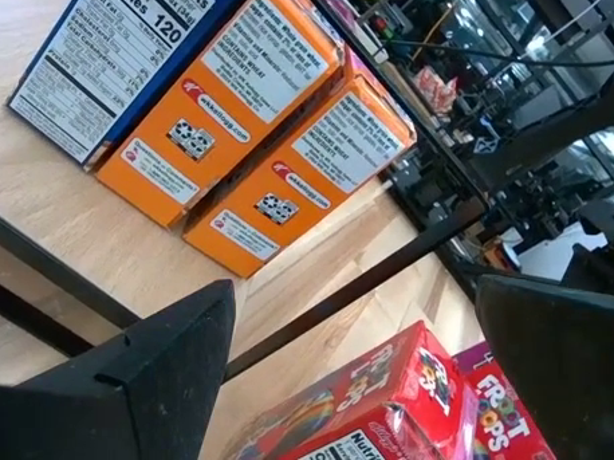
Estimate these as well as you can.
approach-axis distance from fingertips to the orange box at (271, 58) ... 7.4 cm
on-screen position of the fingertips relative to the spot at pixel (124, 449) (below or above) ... above
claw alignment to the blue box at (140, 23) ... left 7.4 cm; up 6.9 cm
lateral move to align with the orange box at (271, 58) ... left 2.6 cm
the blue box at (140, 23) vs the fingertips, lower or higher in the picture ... higher
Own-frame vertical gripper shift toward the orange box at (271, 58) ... up
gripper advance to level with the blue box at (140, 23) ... 7.5 cm
